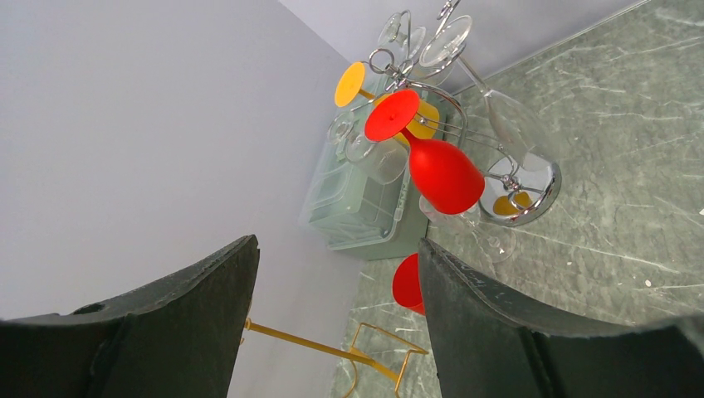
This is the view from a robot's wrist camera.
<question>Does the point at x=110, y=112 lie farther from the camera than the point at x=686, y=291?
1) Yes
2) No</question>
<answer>1</answer>
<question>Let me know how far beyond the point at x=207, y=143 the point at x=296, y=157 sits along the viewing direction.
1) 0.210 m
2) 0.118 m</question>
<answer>2</answer>
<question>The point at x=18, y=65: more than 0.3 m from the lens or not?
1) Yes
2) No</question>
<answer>1</answer>
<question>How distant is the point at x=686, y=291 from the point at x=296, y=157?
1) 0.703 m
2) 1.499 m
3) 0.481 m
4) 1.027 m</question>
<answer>1</answer>
